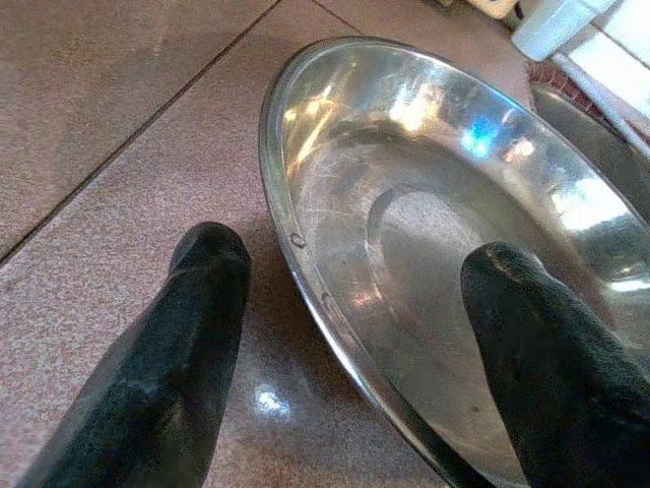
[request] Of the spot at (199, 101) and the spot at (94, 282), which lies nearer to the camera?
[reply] spot at (94, 282)
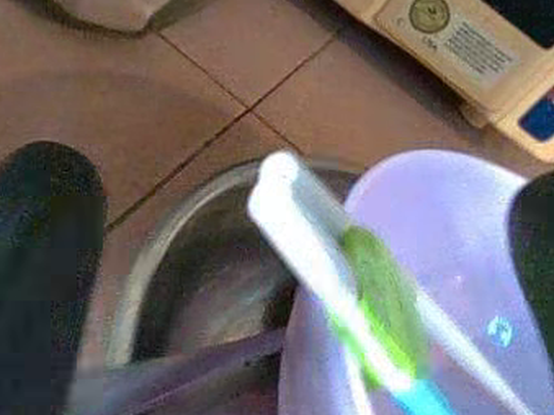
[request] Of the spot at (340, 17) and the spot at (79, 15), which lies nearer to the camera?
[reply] spot at (79, 15)
